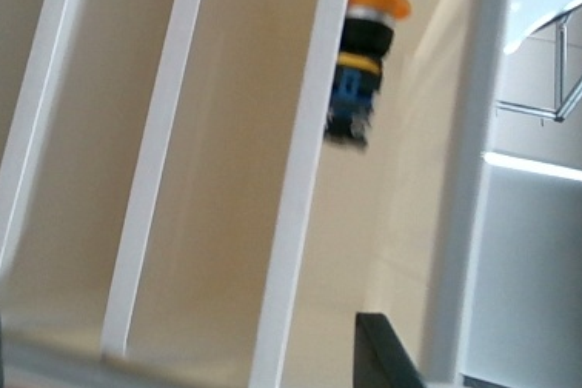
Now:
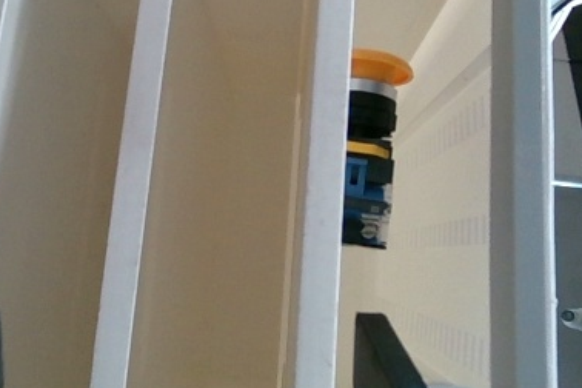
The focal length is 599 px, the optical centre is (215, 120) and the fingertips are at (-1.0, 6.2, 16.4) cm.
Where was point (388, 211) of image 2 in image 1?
[372, 115]
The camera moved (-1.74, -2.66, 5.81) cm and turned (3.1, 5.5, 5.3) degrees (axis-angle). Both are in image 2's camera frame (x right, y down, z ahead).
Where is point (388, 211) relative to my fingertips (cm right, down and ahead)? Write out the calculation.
In image 1: (372, 115)
Lens distortion: small
With the camera's turn undone = (372, 115) rotated by (-3.1, -5.5, -5.3) degrees = (312, 136)
Disparity in x = 312 - 388 = -76 px
Pixels from centre = 312 - 215 = 97 px
Depth = (focal length × move right - pixels from centre × move ahead) / disparity = (599 × (-1.74) - 97 × 5.81) / (-76) = (-1042.26 - 563.57) / (-76) = -1605.83 / (-76) = 21.1 cm
Right of the camera = (x - centre x) × depth / focal length = (388 - 215) × 21.1 / 599 = 6.1 cm
Down from the camera = (y - centre y) × depth / focal length = (211 - 120) × 21.1 / 599 = 3.2 cm
Offset = (right, down, depth) - fingertips = (6.1, 3.2, 21.1) - (-1.0, 6.2, 16.4) = (7.1, -3.0, 4.7) cm
Would closing now pinch that exact spot? no
